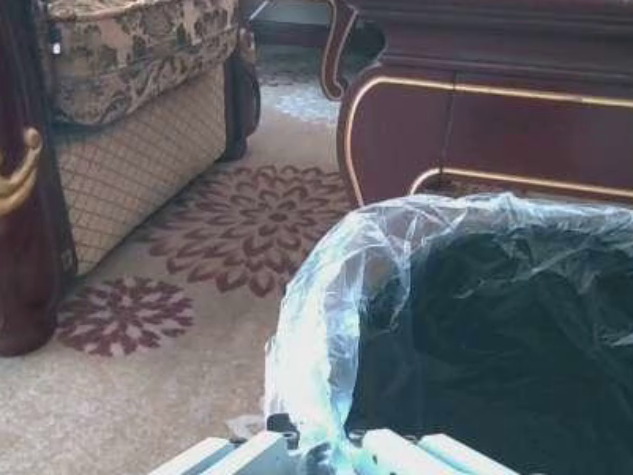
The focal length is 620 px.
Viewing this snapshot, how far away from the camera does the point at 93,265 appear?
987mm

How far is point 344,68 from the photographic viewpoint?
203.7 centimetres

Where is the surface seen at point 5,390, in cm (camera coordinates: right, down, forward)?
(-41.3, 20.3, 78.7)

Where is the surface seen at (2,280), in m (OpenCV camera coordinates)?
(-0.400, 0.054, 0.765)

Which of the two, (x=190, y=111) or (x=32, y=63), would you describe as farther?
(x=190, y=111)

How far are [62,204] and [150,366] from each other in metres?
0.267

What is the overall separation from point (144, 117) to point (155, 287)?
0.294m

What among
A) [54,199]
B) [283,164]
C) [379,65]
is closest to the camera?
[379,65]

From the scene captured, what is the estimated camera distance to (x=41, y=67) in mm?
786

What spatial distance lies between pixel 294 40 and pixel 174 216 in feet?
5.540

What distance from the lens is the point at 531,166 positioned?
669 millimetres

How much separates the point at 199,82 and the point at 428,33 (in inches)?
28.51

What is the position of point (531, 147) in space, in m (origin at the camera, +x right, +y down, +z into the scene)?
(0.220, -0.092, 0.660)

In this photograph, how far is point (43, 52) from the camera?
2.579 feet

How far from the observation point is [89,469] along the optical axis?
0.683 meters

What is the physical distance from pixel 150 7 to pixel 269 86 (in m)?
1.257

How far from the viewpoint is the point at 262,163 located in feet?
5.047

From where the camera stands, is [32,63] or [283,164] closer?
[32,63]

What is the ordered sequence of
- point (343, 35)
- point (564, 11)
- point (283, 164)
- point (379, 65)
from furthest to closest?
point (343, 35), point (283, 164), point (379, 65), point (564, 11)

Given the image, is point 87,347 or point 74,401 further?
point 87,347

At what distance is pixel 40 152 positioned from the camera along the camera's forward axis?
795mm

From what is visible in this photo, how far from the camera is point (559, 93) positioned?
0.630 m

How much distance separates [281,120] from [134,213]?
81.8 cm
